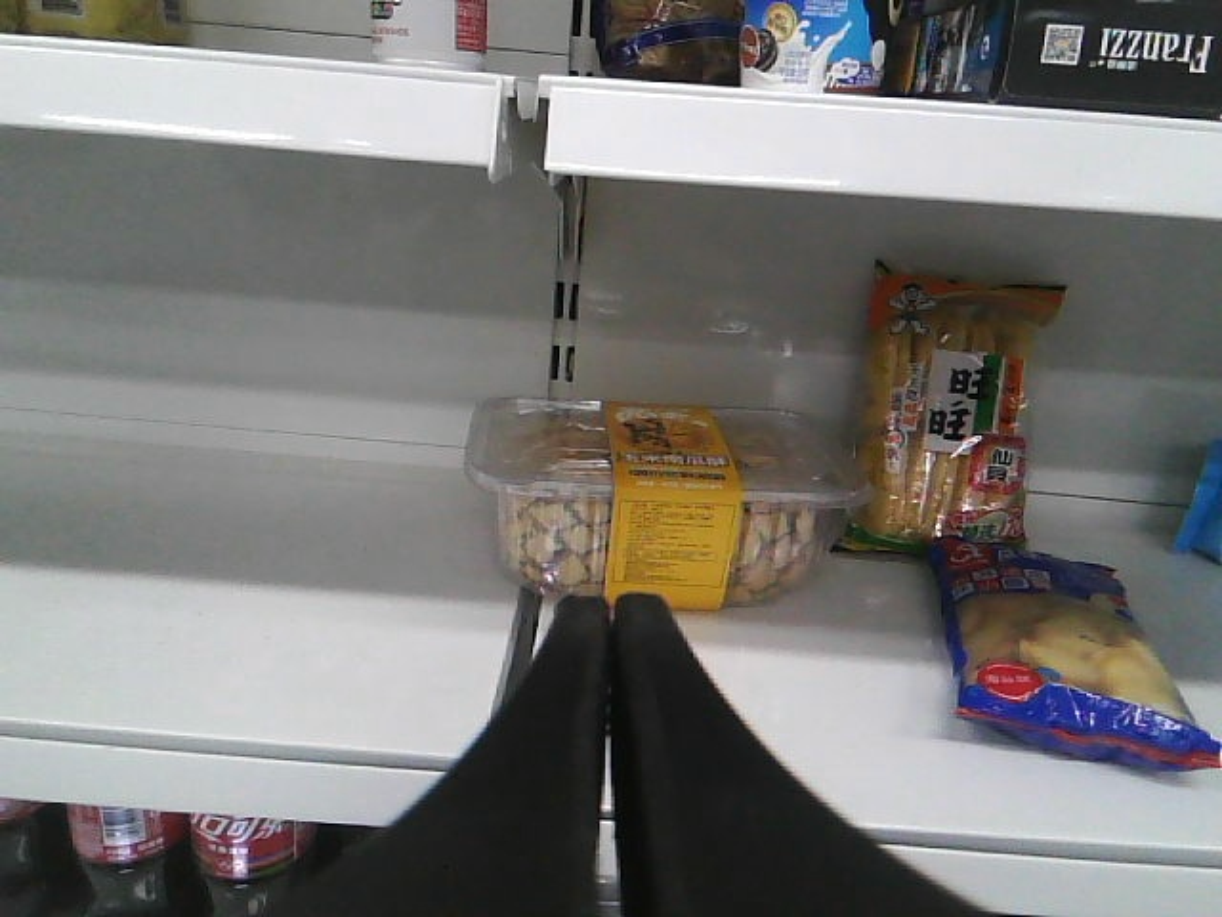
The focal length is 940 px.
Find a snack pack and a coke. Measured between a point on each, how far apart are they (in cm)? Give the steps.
Snack pack: at (940, 438), depth ~ 65.0 cm
Coke: at (252, 858), depth ~ 61.1 cm
Difference across the image ~ 53.0 cm
Depth difference = 65.0 - 61.1 = 3.9 cm
Distance = sqrt(difference across the image**2 + depth difference**2) = sqrt(53.0**2 + 3.9**2) = 53.1 cm
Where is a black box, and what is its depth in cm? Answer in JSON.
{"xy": [1104, 56], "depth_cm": 32.9}
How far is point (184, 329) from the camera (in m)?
0.73
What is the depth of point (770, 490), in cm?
53.3
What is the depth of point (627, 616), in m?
0.11
